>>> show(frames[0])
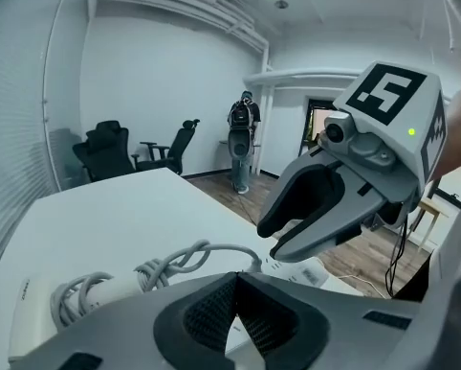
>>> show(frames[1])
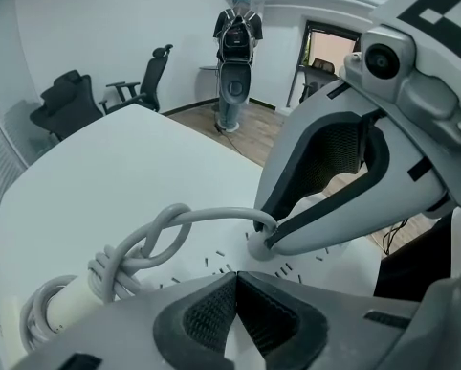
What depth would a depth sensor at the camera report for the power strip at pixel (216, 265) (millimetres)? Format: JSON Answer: {"answer_mm": 144}
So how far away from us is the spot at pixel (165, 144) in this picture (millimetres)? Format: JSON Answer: {"answer_mm": 285}
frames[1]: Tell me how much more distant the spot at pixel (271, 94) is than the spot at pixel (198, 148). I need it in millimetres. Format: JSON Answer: {"answer_mm": 2241}
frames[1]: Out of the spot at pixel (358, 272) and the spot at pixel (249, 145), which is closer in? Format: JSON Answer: {"answer": "spot at pixel (358, 272)"}
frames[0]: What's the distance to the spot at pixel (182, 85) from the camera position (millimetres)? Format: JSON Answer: {"answer_mm": 2040}
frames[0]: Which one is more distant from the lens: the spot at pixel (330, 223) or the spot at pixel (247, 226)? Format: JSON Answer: {"answer": "spot at pixel (247, 226)"}
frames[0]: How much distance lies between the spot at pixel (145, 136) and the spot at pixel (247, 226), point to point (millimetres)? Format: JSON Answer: {"answer_mm": 2250}
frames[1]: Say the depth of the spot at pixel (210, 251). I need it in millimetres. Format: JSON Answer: {"answer_mm": 154}
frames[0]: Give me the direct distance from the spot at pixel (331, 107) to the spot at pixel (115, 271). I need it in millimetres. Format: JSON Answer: {"answer_mm": 3412}
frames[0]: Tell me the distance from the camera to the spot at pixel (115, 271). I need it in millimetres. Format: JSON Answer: {"answer_mm": 171}
